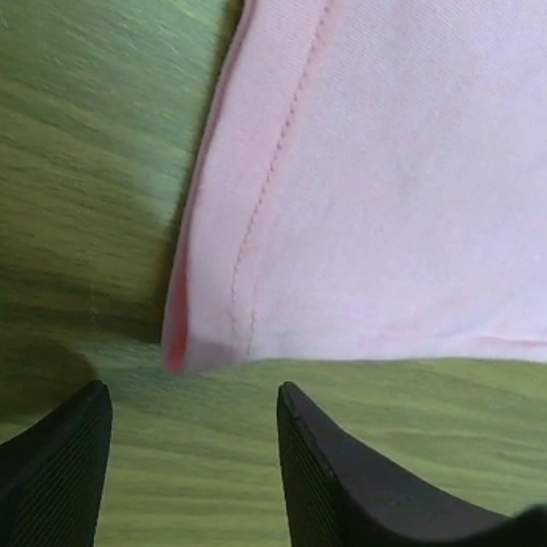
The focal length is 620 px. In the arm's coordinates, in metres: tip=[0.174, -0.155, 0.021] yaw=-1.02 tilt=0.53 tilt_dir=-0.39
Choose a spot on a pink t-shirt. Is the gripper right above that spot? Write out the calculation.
Pink t-shirt: at (460, 161)
Going straight down, the gripper lands at: (171, 373)
Gap right in the image ≈ 0.081 m
Gap up in the image ≈ 0.044 m
Image right, in the arm's axes = (cos(yaw), sin(yaw)) = (cos(-1.02), sin(-1.02)) = (0.523, -0.852)
Image up, in the arm's axes = (-sin(yaw), cos(yaw)) = (0.852, 0.523)
Move = gap right × image right + gap up × image up = 0.081 × (0.523, -0.852) + 0.044 × (0.852, 0.523) = (0.080, -0.046) m
New position = tip + move = (0.174, -0.155) + (0.080, -0.046) = (0.254, -0.201) m
Distance to move = √(0.080² + (-0.046)²) = 0.092 m
Lined up (within 0.02 m)? 0.092 ≥ 0.02, so no
